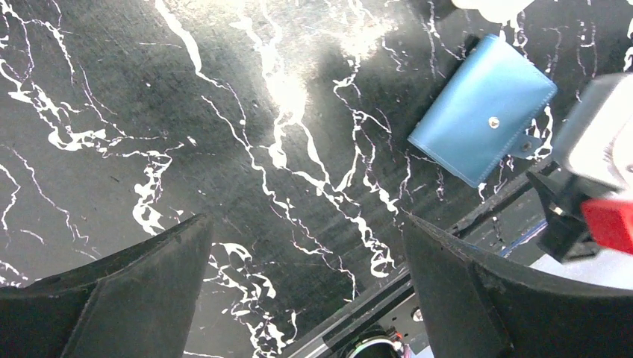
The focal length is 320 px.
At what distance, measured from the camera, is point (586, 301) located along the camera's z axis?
0.165 feet

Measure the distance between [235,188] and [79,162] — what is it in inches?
4.06

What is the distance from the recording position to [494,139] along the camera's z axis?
0.269m

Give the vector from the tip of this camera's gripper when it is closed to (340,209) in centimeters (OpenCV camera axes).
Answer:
(2.9, 0.7, 14.1)

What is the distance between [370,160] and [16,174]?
0.820 ft

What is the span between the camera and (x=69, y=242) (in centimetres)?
22.5

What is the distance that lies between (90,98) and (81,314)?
0.577ft

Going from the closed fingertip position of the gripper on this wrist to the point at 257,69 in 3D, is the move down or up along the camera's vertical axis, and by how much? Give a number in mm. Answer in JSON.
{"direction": "up", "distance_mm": 95}

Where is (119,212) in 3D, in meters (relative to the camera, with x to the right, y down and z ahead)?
(-0.137, 0.021, 0.228)

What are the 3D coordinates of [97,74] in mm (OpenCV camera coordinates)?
(-128, -65, 192)

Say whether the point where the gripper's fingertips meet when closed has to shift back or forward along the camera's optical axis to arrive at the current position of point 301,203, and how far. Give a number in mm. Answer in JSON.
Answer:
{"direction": "forward", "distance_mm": 125}

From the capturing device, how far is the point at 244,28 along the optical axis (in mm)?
209

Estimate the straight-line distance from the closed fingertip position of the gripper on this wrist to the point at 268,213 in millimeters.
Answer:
124

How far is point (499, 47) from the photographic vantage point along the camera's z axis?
0.252 m

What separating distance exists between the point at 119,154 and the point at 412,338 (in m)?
0.388

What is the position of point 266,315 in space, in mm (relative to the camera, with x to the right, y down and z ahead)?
(-43, 130, 312)

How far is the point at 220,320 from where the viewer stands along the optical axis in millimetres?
296

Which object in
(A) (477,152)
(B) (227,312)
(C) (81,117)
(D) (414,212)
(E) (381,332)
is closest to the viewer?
(C) (81,117)

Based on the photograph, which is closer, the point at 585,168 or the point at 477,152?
the point at 585,168

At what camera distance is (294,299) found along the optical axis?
1.035ft

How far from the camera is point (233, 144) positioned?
23.6 centimetres

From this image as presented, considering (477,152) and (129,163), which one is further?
(477,152)

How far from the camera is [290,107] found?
239mm

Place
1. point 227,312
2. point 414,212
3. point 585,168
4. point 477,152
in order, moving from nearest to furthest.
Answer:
1. point 585,168
2. point 477,152
3. point 227,312
4. point 414,212

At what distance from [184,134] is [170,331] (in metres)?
0.148

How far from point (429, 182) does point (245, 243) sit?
183mm

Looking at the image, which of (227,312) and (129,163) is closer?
(129,163)
